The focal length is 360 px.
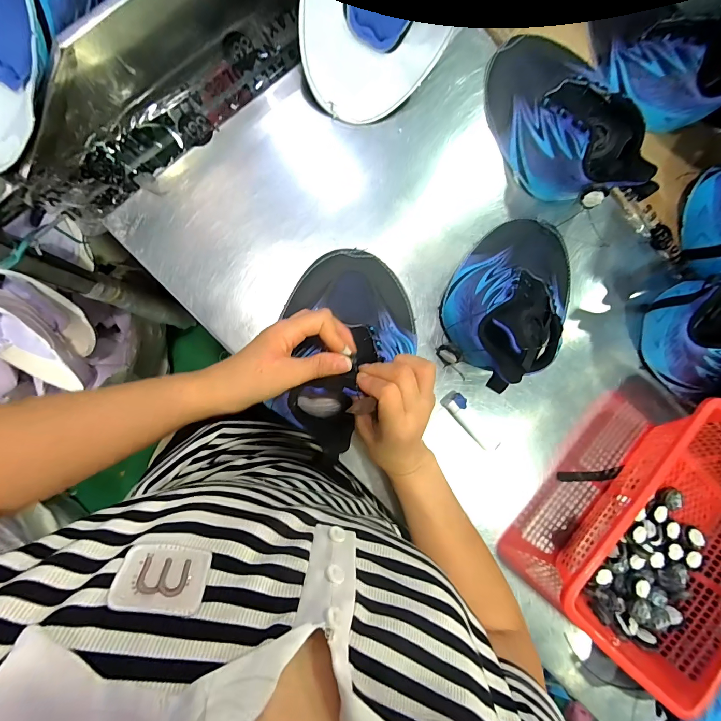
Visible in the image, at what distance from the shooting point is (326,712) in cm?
17.1

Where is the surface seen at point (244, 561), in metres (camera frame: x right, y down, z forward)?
(-0.064, 0.111, 0.198)

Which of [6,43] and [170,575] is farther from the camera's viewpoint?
[6,43]

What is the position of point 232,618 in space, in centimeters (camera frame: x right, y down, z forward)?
(-6.3, 12.8, 17.7)

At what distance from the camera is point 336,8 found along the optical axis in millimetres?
371

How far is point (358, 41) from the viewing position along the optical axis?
38.9cm

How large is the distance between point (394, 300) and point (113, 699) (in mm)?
372

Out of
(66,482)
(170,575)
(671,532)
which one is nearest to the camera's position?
(170,575)

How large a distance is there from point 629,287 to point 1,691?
24.30 inches

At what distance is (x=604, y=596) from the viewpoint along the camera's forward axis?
43.3 cm

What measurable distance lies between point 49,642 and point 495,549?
1.428ft

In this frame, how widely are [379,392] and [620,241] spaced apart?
415mm

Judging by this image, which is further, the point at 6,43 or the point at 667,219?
the point at 667,219

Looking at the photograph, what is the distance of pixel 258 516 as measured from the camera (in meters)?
0.226

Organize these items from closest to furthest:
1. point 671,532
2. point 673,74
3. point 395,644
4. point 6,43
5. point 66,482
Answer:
1. point 395,644
2. point 66,482
3. point 6,43
4. point 673,74
5. point 671,532

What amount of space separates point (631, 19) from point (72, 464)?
0.769 meters

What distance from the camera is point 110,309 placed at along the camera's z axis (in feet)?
2.282

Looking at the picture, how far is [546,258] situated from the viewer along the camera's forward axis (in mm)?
447

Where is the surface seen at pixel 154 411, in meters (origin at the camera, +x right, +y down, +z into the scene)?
(-0.166, 0.041, 0.288)

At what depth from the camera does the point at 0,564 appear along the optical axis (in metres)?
0.170

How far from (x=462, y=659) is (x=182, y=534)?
0.586ft

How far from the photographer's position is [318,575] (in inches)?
8.19
